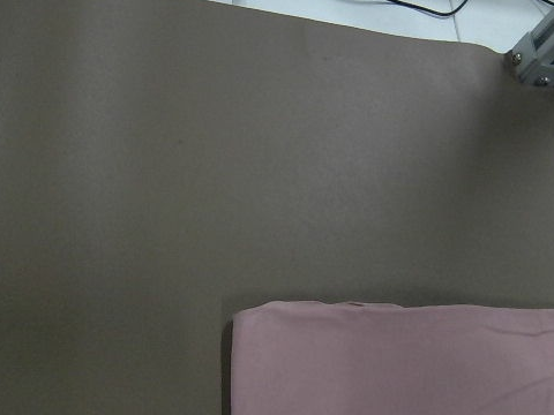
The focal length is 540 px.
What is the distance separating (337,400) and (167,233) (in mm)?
124

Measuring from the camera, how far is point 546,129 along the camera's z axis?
0.396m

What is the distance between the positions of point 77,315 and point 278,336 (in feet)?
0.327

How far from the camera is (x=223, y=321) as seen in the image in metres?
0.276

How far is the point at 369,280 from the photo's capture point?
0.307 meters

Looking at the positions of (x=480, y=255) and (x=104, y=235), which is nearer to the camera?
(x=104, y=235)

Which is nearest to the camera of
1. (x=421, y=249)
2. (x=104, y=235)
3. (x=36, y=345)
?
(x=36, y=345)

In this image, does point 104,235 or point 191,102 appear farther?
point 191,102

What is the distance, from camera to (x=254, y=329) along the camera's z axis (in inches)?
10.93

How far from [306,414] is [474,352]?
10.7 centimetres

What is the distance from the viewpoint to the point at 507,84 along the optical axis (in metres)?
0.406

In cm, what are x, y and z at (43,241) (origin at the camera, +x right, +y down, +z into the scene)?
(-11.7, 1.7, 27.1)

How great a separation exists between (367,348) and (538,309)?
0.388 ft

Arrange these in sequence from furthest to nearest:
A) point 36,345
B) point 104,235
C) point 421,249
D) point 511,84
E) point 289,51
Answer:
point 511,84 → point 289,51 → point 421,249 → point 104,235 → point 36,345

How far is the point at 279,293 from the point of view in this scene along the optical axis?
290mm

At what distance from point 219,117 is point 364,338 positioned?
15.6cm

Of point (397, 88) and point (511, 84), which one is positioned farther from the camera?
point (511, 84)

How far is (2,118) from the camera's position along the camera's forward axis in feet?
0.966

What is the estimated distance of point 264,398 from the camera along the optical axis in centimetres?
26.3

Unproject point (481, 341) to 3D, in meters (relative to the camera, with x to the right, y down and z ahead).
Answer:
(0.118, 0.078, 0.306)

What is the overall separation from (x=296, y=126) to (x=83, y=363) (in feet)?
0.605

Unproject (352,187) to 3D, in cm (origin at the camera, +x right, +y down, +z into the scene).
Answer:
(4.7, -1.3, 33.2)

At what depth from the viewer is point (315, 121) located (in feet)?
1.136
